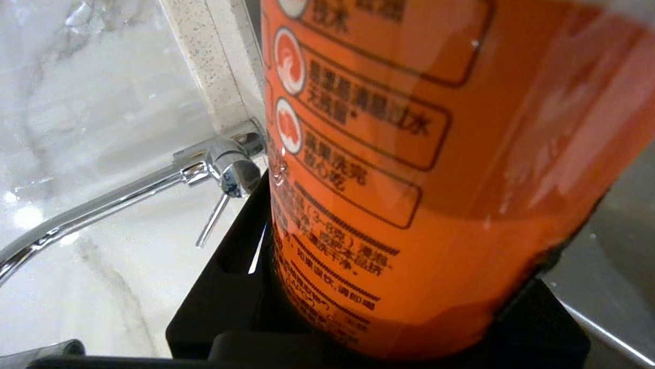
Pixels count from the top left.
quick check: the spot at pixel (230, 213) or the spot at pixel (57, 81) closer to cam?
(1) the spot at pixel (57, 81) (2) the spot at pixel (230, 213)
=> (1) the spot at pixel (57, 81)
How far into the scene is the spot at pixel (250, 323), counting from the camera?
(1) 68 mm (2) 140 mm
=> (1) 68 mm
Range to the spot at pixel (180, 272)?
(1) 526 mm (2) 836 mm
=> (1) 526 mm
camera to the spot at pixel (189, 162) distance pls
(1) 278 mm (2) 400 mm
=> (2) 400 mm
Distance of the spot at pixel (122, 320) from the lens?
(1) 509 mm (2) 889 mm
=> (1) 509 mm
